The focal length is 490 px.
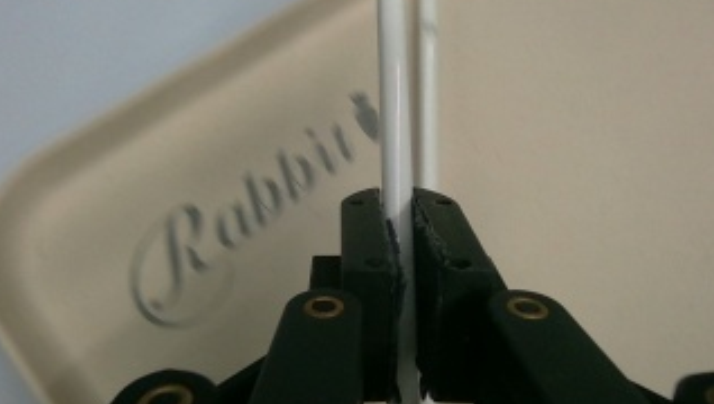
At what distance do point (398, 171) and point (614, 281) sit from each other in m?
0.109

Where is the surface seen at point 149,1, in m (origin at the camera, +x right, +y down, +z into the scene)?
(-0.082, -0.080, 0.191)

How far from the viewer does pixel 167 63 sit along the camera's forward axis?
0.182 meters

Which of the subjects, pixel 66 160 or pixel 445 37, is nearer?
pixel 66 160

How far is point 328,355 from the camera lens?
2.45 inches

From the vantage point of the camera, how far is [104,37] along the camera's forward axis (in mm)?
183

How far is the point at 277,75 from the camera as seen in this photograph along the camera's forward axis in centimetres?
18.1

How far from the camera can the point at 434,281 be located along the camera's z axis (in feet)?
0.262

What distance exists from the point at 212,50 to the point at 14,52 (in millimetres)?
75

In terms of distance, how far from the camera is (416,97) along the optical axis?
186 millimetres

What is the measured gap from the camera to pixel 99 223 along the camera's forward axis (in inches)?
6.04

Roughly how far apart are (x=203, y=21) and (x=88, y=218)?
89 millimetres

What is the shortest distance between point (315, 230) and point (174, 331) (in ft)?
0.174

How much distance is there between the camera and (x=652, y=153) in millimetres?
189

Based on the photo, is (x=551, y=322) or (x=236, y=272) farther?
(x=236, y=272)

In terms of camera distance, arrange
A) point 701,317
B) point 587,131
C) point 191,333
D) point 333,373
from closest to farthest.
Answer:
point 333,373 → point 191,333 → point 701,317 → point 587,131

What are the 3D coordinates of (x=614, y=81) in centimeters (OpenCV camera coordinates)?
(10.6, -4.9, 20.0)
